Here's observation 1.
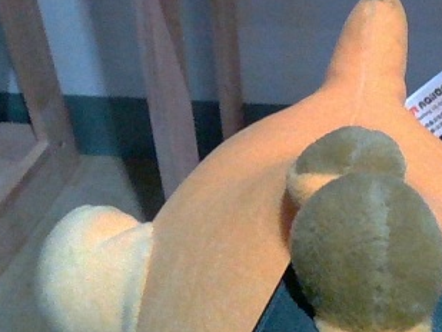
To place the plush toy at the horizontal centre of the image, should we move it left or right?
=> left
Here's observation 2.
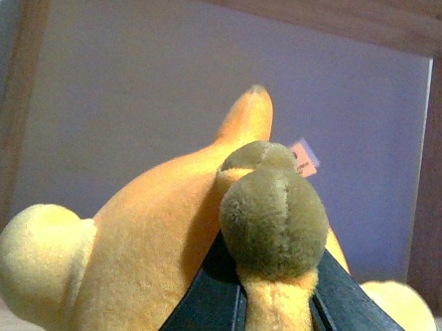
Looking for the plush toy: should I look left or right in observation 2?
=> left
